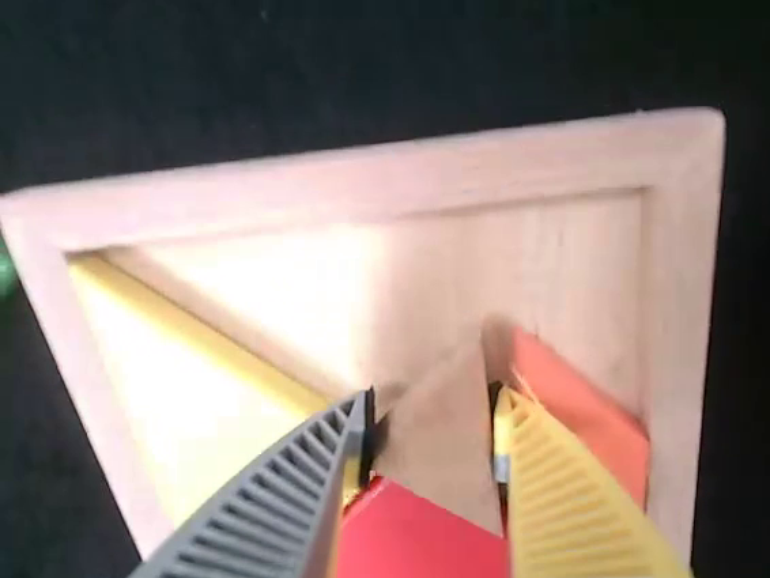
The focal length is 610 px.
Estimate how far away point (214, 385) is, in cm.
13.2
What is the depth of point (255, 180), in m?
0.116
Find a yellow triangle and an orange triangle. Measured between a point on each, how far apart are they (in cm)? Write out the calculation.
Yellow triangle: pixel (207, 405), depth ≈ 13.4 cm
Orange triangle: pixel (612, 433), depth ≈ 13.7 cm
Offset across the image ≈ 9.0 cm
Depth offset = 13.7 − 13.4 = 0.3 cm
Total distance = √(offset across the image² + depth offset²) = √(9.0² + 0.3²) = 9.0 cm
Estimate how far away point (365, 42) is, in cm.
10.7
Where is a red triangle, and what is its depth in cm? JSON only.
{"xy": [415, 567], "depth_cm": 15.0}
